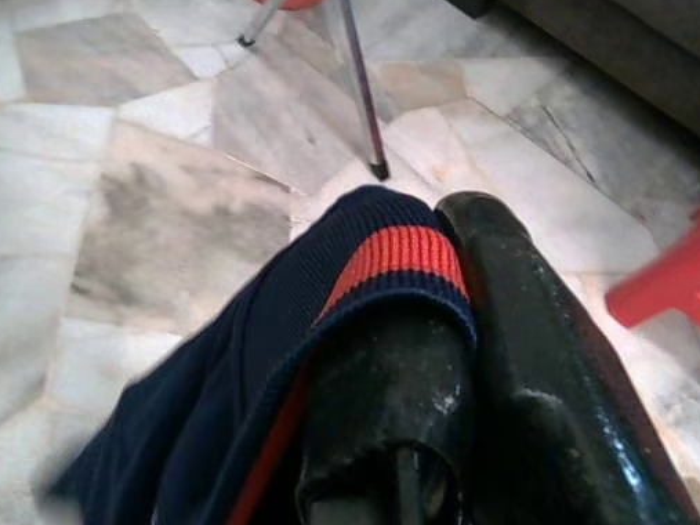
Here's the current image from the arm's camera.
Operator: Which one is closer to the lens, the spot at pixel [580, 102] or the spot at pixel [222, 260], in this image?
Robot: The spot at pixel [222, 260].
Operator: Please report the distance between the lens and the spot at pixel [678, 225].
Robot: Approx. 98.4cm.
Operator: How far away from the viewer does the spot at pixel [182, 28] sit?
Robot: Approx. 108.2cm.
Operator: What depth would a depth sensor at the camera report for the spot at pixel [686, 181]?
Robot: Approx. 104.5cm.
